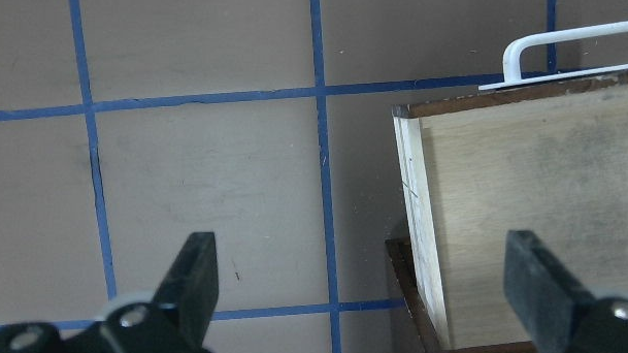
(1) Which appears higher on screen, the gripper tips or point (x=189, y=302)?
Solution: The gripper tips
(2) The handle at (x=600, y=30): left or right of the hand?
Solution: Right
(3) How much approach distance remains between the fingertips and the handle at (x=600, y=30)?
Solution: Approximately 212 mm
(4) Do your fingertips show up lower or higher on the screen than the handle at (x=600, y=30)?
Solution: Lower
